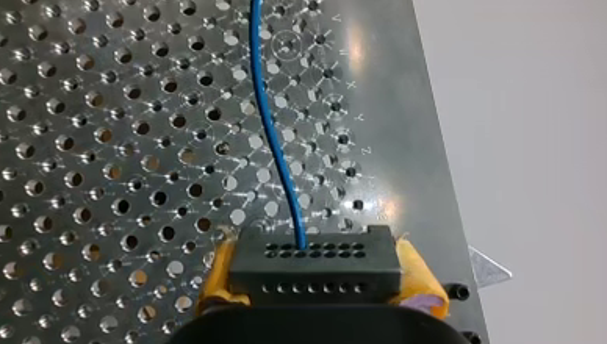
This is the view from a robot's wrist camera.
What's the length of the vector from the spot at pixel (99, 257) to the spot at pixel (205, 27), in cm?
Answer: 14.0
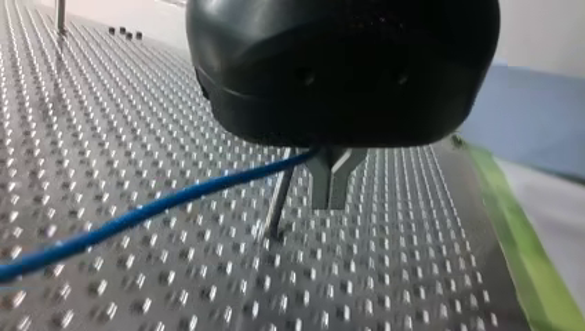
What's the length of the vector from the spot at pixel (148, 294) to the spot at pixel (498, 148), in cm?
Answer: 64.5
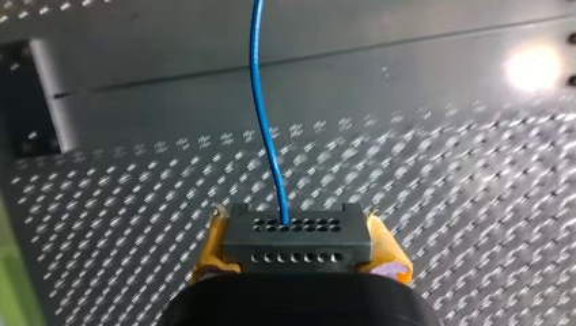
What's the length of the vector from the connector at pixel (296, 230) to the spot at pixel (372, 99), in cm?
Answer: 21.6
